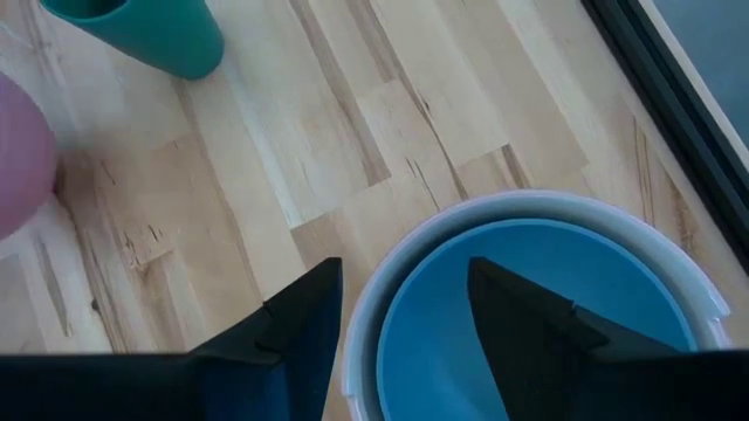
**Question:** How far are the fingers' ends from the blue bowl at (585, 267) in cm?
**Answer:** 13.7 cm.

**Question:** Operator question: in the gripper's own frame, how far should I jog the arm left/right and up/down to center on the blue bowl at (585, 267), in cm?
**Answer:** Right 10.1 cm, down 4.3 cm.

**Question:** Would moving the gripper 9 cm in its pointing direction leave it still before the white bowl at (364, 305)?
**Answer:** No.

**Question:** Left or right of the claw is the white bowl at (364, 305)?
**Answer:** Left.

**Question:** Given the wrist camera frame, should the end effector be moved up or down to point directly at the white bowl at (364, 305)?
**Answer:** Down.

